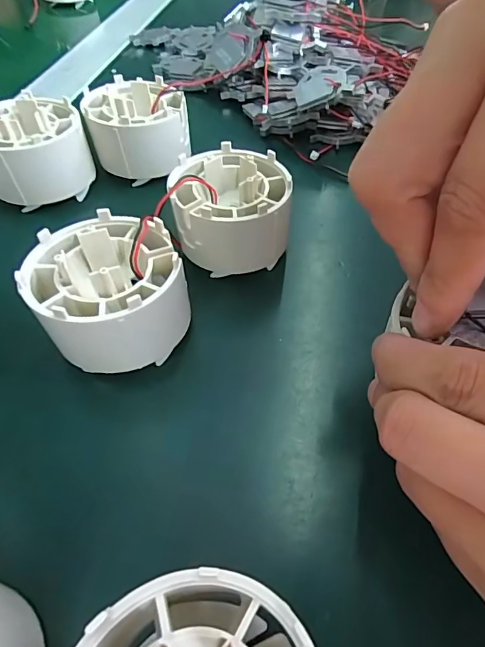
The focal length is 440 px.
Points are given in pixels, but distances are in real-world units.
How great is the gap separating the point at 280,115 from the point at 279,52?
0.053m

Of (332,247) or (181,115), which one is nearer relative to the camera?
(332,247)

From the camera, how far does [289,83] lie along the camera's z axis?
0.922 ft

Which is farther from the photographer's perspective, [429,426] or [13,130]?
[13,130]

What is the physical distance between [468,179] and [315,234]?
0.131 meters

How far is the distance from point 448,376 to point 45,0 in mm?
563

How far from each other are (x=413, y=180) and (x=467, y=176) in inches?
0.50

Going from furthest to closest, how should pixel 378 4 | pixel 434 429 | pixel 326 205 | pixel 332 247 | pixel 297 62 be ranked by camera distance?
pixel 378 4
pixel 297 62
pixel 326 205
pixel 332 247
pixel 434 429

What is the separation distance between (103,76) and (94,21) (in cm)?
20.1

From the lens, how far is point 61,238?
0.561 feet

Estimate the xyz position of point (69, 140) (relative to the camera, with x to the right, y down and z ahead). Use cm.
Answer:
(-8.0, -8.9, 22.3)

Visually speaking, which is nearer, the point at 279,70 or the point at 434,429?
the point at 434,429

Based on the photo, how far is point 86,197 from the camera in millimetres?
246

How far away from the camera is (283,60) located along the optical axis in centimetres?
28.1

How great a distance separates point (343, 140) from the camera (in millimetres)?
269

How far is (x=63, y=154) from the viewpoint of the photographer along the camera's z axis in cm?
22.5

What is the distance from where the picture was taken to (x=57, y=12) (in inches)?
18.92

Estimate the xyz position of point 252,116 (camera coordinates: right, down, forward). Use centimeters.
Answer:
(0.9, -14.0, 29.2)

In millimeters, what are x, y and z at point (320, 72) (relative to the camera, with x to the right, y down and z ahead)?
(50, -155, 261)

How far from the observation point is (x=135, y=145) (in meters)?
0.230

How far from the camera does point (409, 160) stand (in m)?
0.097

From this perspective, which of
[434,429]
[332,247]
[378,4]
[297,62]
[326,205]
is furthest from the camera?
[378,4]

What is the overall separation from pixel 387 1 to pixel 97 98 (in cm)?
46.9
